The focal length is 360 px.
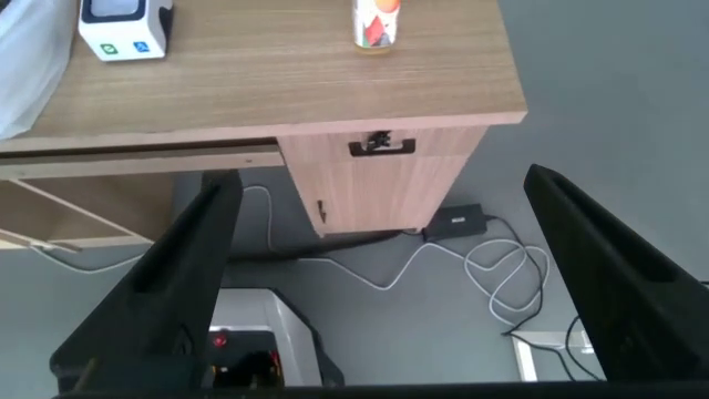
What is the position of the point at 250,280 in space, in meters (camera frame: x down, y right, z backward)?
(0.256, -0.314, -1.121)

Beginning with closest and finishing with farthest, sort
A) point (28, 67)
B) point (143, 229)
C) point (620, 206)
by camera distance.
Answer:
point (28, 67) < point (143, 229) < point (620, 206)

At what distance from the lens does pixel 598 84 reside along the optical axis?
1.44 m

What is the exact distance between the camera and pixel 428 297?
113.4 cm

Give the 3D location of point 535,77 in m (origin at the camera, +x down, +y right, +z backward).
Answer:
(-0.485, 0.734, -1.447)

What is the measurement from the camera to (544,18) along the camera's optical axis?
5.115ft

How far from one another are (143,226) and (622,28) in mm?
1995

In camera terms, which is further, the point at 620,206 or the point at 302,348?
the point at 620,206

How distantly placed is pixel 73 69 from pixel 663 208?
1668 mm

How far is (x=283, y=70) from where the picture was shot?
0.52 metres

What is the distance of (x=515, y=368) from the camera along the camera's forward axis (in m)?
1.06

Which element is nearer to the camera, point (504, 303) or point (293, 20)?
point (293, 20)

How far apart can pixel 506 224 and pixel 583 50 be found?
87.3 centimetres

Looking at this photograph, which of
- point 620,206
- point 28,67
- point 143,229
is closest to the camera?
point 28,67

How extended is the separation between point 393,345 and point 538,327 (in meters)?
0.45

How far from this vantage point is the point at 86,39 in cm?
49.6

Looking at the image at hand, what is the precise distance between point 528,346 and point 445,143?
2.627 ft

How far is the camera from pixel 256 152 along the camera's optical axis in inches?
22.89

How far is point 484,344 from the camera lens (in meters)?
1.08

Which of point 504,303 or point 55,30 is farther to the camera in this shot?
point 504,303

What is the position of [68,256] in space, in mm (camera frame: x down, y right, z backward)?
(191, -924, -1171)

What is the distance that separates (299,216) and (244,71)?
0.71m

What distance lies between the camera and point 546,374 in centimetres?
105.6
